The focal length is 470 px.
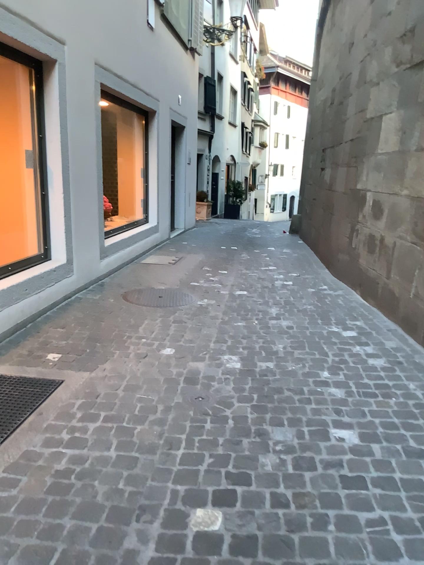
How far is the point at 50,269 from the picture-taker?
405cm

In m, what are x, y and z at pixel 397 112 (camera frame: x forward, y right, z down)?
(3.90, 1.55, -1.36)

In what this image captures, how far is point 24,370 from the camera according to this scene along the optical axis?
285cm

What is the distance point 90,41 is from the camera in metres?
4.50

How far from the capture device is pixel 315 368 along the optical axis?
2.91 meters

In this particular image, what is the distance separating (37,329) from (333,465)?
2483 mm

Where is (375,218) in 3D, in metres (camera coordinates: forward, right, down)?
(4.29, 1.50, -0.53)

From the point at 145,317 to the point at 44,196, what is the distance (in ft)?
4.63

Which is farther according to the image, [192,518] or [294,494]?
[294,494]

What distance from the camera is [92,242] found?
486cm

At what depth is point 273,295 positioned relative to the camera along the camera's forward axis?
15.1 feet

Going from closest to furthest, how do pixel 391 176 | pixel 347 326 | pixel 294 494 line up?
pixel 294 494
pixel 347 326
pixel 391 176

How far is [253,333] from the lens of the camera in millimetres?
3570

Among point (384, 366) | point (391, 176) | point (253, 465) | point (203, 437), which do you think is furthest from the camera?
point (391, 176)

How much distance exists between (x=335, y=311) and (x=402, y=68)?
2.10 metres

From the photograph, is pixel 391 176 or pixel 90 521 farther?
pixel 391 176

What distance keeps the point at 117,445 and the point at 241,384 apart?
87 centimetres

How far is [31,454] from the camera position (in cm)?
202

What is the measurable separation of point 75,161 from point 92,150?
0.36m

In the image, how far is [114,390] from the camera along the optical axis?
262 cm

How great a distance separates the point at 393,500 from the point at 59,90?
12.7 ft

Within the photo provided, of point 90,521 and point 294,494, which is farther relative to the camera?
point 294,494

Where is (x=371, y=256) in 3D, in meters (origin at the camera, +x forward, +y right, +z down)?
(4.38, 1.49, -0.19)
